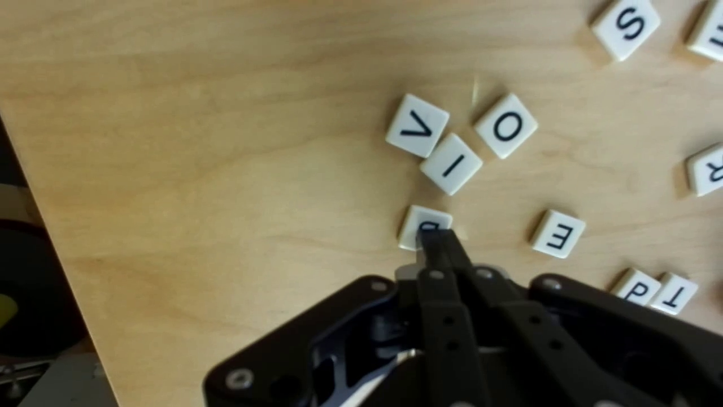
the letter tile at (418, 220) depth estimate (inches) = 7
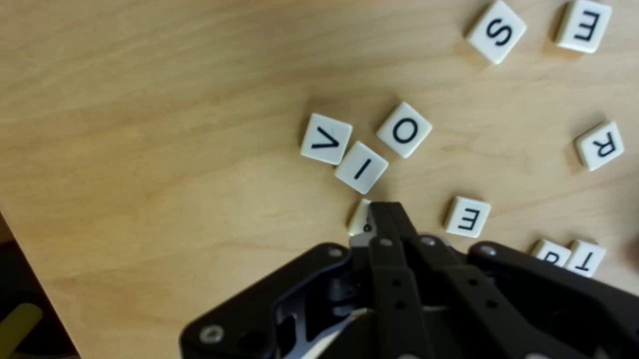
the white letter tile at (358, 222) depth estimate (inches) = 7
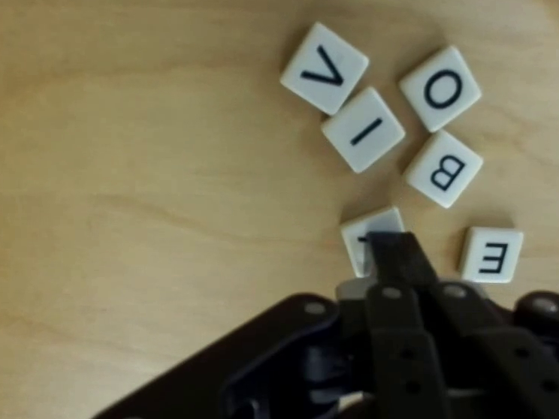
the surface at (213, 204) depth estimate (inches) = 6
